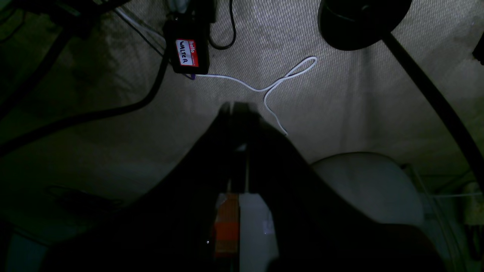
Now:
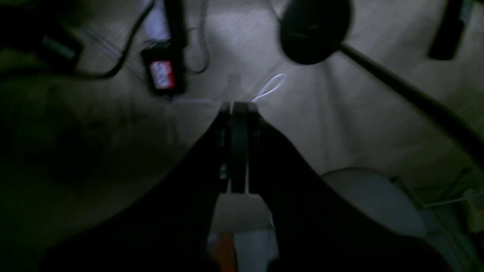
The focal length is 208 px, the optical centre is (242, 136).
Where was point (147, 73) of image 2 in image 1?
[168, 47]
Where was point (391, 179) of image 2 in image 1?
[402, 166]
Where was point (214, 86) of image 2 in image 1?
[238, 63]
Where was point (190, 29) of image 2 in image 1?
[217, 0]
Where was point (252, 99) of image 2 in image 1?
[277, 81]
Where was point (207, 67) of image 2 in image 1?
[234, 42]
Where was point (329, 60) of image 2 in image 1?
[370, 48]
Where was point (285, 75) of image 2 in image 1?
[317, 59]
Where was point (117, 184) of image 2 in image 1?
[135, 145]
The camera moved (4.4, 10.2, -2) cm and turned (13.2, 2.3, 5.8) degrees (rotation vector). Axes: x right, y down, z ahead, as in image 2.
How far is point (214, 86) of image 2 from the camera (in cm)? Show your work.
Match in image 1: (238, 63)
Lens distortion: small
Without the rotation = (238, 63) rotated by (-13.2, -2.3, -5.8) degrees = (225, 115)
Shift in y = 115 − 86 = 29 px
Pixels from centre = 115 − 136 = -21 px
Depth = (focal length × move down − pixels from centre × move ahead) / shift = (208 × 10.2 − (-21) × (-2)) / 29 = (2121.6 − 42) / 29 = 2079.6 / 29 = 71.7 cm
